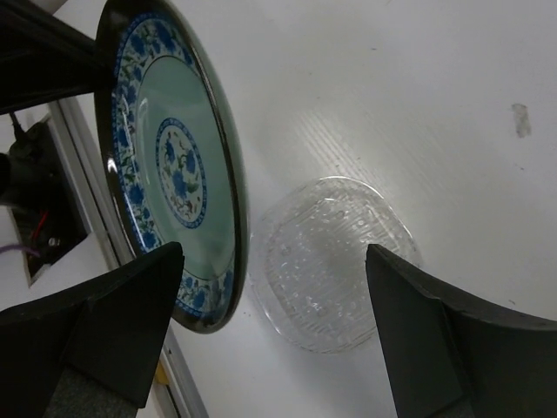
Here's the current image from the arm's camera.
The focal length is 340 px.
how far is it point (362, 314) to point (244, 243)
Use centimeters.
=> About 21.3 centimeters
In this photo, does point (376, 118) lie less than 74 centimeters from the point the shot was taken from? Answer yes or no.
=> Yes
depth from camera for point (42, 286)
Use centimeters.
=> About 42.8 centimeters
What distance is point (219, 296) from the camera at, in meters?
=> About 0.144 meters
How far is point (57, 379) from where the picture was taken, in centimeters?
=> About 6.9 centimeters
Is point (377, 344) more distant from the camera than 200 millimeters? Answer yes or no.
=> Yes
